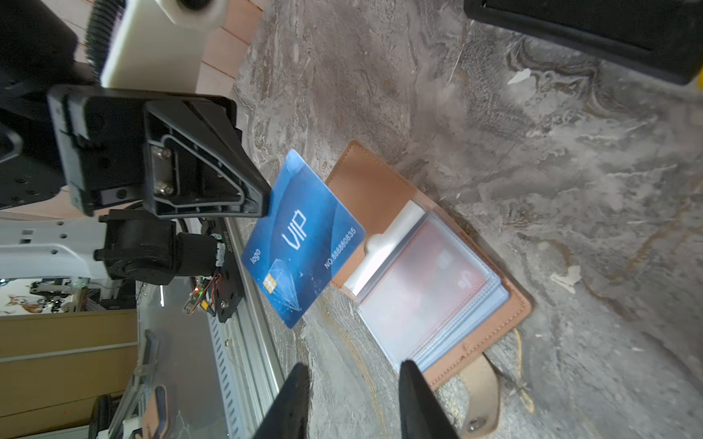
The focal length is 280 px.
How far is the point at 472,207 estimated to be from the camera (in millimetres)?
188

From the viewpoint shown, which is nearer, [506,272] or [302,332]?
[506,272]

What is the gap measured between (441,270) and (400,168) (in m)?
0.088

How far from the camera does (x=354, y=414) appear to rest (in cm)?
23.0

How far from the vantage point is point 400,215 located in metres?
0.199

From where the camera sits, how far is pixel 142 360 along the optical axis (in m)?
0.624

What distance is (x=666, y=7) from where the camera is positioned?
0.344 feet

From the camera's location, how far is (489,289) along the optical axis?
16.5 centimetres

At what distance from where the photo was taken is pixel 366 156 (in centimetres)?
18.3

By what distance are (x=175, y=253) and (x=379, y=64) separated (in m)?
0.348

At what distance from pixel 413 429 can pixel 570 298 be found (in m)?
0.122

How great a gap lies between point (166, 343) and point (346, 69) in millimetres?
627

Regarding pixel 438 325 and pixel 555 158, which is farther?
pixel 438 325

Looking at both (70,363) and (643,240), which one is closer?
(643,240)

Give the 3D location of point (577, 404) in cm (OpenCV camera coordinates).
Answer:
(11.2, 8.6, 13.7)

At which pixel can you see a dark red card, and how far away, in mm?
(428, 293), 189 mm

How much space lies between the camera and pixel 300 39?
15.03 inches

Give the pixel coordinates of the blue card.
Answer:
[304, 237]

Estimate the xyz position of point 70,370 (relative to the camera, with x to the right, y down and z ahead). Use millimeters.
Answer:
(-1871, 946, 1848)
